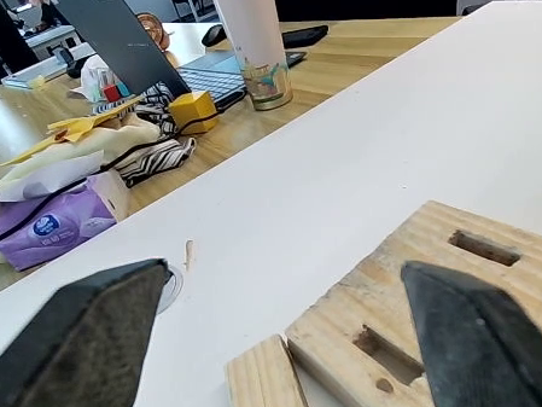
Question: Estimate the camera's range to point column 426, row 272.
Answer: 0.083 meters

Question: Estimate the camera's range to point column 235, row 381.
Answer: 0.182 meters

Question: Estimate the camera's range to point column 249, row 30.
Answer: 0.503 meters

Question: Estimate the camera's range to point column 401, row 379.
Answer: 0.157 meters

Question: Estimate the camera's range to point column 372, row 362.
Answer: 0.162 meters

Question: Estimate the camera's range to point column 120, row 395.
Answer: 0.069 meters

